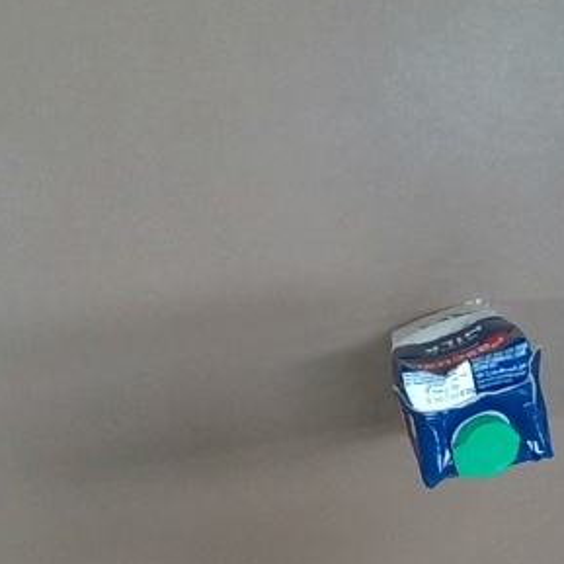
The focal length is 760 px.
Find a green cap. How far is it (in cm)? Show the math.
Pixel: (484, 443)
Edges: (453, 445), (520, 445)
Span in the image = 520 - 453 = 67 px
True span ≈ 3.4 cm
Distance = focal length · true span / span in the image = 760 · 3.4 / 67 = 38.6 cm
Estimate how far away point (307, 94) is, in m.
0.54
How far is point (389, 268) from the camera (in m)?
0.56
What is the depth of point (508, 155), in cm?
53.5
